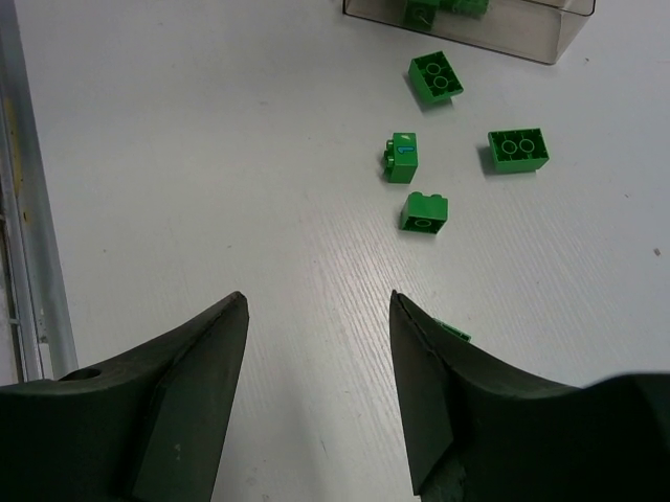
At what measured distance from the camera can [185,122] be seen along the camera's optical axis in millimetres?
377

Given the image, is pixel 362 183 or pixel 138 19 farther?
pixel 138 19

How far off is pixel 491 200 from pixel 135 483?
0.352 metres

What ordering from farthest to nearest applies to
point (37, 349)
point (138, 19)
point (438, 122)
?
point (138, 19) > point (438, 122) > point (37, 349)

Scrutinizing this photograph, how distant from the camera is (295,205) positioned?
0.355m

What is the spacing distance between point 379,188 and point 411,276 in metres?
0.084

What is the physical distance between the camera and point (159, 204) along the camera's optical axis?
13.82 inches

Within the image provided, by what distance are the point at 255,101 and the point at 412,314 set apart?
1.072 feet

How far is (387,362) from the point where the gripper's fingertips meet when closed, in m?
0.186

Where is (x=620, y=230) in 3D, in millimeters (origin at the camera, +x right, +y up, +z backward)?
(252, 24, -359)

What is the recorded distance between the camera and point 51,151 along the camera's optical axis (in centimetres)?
36.4

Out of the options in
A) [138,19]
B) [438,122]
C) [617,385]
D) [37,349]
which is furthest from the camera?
[138,19]

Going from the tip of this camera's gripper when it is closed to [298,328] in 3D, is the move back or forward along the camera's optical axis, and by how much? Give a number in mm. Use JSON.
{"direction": "forward", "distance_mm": 173}

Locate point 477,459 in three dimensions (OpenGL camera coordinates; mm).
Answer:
(22, -31, -62)

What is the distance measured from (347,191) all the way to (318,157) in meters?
0.042

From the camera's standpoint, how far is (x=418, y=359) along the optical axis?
0.326 ft

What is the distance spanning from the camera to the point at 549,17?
36.9 cm

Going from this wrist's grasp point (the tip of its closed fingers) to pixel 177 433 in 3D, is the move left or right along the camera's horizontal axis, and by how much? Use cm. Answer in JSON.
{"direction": "left", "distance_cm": 2.7}

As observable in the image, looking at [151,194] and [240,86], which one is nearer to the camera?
[151,194]

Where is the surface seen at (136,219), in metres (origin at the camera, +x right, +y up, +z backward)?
(-0.169, 0.032, -0.346)

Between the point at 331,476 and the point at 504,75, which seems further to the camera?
the point at 504,75

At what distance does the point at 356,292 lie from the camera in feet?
1.095

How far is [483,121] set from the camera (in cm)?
38.8

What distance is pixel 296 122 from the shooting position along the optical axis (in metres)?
0.381

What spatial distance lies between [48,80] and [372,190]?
1.071ft

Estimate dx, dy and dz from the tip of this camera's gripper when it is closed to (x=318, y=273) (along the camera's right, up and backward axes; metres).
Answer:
(-0.007, 0.003, -0.188)

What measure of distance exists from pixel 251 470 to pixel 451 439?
26.3cm
